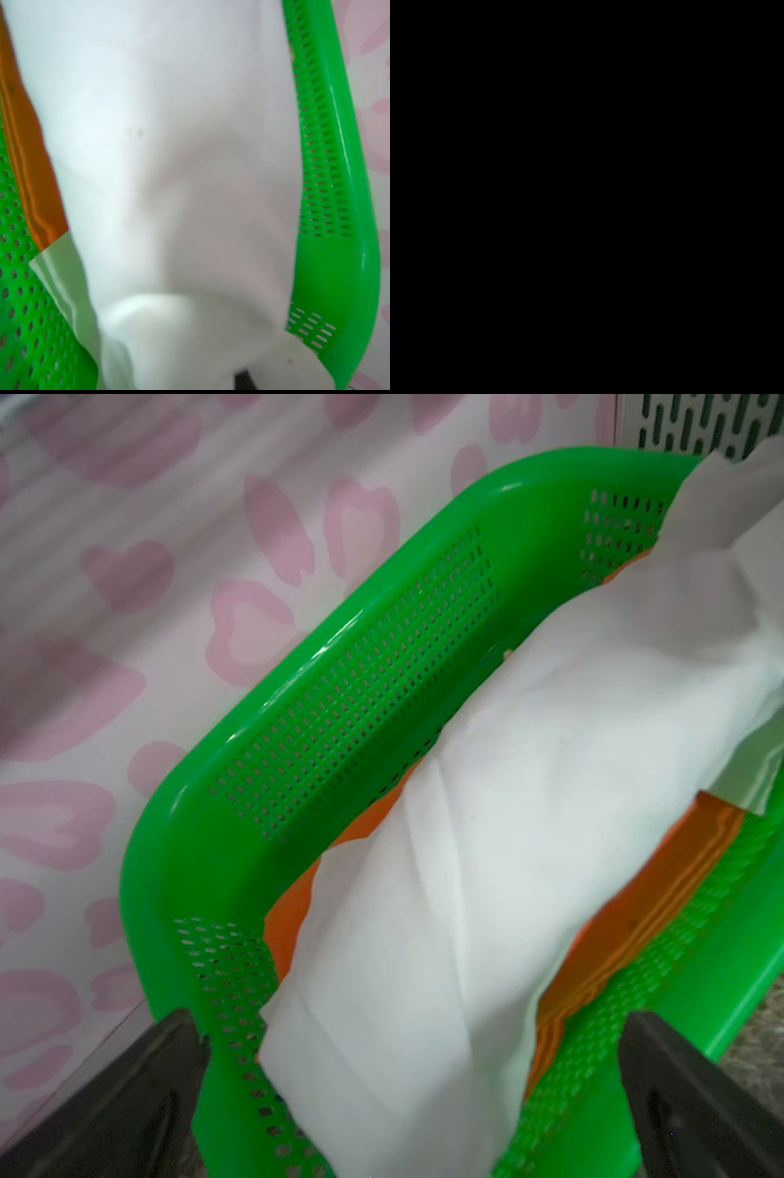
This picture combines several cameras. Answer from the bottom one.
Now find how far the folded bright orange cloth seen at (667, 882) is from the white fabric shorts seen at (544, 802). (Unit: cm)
8.6cm.
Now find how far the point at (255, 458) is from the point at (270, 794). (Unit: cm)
16.5cm.
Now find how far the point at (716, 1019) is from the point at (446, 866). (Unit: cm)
8.9cm.
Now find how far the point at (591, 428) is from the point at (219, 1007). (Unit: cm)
43.1cm.
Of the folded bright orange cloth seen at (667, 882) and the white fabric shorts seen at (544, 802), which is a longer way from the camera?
The folded bright orange cloth.
